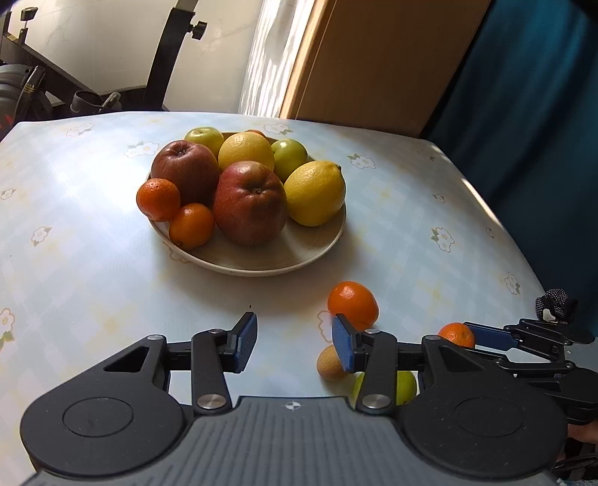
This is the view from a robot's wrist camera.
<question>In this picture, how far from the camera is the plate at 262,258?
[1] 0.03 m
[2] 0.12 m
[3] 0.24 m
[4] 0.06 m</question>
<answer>[3]</answer>
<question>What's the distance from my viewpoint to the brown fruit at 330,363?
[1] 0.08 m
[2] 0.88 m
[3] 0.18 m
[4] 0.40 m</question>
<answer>[3]</answer>
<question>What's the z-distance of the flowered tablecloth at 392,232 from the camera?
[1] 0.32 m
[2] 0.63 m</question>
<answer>[1]</answer>
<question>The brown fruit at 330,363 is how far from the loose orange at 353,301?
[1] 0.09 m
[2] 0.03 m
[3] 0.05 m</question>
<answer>[3]</answer>
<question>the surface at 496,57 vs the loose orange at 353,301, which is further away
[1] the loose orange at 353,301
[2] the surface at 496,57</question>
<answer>[2]</answer>
